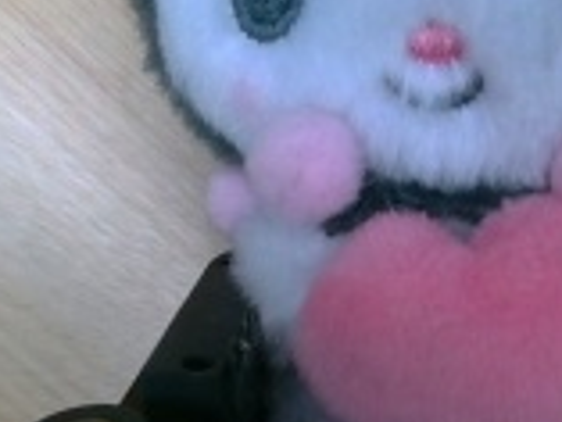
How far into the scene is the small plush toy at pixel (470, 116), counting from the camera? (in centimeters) 6.7 cm.
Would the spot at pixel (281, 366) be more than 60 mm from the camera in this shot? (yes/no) yes
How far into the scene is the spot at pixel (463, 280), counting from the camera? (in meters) 0.063 m.
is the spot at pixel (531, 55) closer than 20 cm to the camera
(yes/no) yes
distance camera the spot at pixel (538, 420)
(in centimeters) It's 6.1 cm away.
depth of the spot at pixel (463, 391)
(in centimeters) Maybe 6.2 cm.
